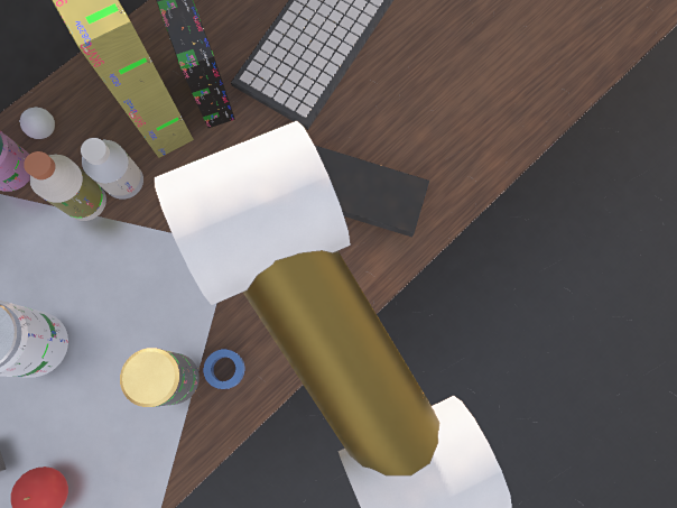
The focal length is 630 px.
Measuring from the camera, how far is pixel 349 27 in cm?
92.8

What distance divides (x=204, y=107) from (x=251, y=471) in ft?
3.26

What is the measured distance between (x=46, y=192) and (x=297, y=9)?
440 millimetres

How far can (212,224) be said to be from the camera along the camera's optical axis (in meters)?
0.38

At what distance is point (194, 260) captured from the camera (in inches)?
15.11

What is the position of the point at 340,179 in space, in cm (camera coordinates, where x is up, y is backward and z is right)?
(10.3, -87.2, 0.3)

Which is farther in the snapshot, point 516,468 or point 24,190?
point 516,468

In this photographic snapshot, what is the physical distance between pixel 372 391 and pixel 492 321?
1.25 metres

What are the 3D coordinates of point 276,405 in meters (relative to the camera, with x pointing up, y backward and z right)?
(-0.200, -0.829, -0.082)

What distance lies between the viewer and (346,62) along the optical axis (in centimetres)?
92.0

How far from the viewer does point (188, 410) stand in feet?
2.71

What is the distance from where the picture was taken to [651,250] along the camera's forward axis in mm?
1661

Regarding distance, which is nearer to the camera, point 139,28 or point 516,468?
point 139,28

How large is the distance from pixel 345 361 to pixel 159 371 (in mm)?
366

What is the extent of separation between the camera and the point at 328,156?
0.88 meters

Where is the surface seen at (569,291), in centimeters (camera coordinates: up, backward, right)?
(-9.8, -163.3, 61.3)

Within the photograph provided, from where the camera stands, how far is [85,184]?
0.81 metres

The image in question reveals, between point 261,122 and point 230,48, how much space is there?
0.13m

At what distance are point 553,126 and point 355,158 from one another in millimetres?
303

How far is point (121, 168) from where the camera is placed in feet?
2.65
